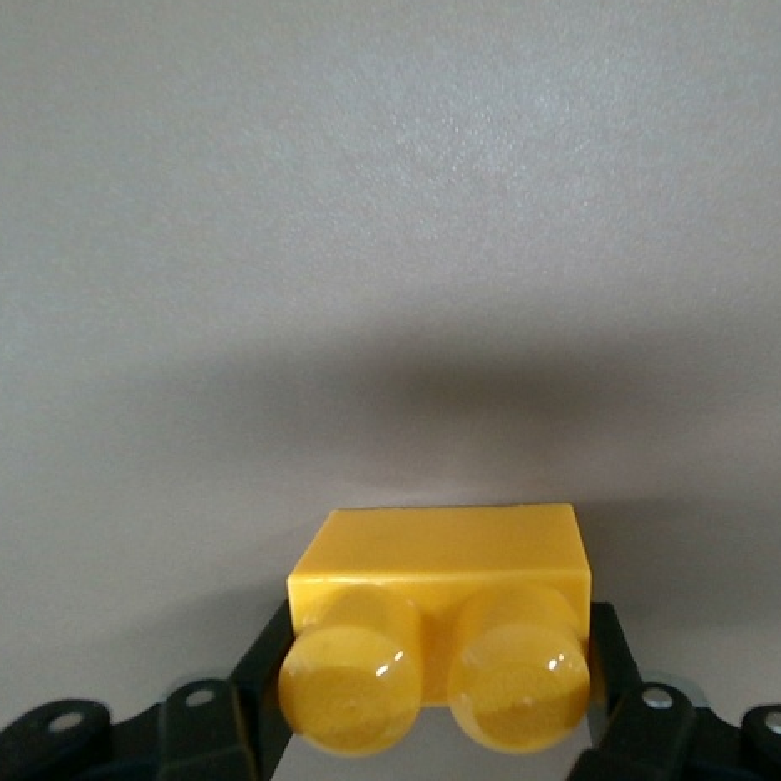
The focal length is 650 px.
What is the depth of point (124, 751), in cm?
10.4
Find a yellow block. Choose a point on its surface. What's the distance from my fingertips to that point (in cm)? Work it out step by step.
Where the fingertips would meet: at (447, 631), depth ≈ 16.4 cm
Yellow block: at (425, 606), depth ≈ 13.3 cm
Ahead = object depth − fingertip depth = 13.3 − 16.4 = -3.1 cm
Right of the fingertips ≈ -0.3 cm
Down from the fingertips ≈ -1.7 cm
Straight-line distance = √(ahead² + right² + down²) = √((-3.1)² + (-0.3)² + (-1.7)²) = 3.5 cm
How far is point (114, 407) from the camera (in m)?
0.159
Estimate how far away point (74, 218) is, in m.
0.151
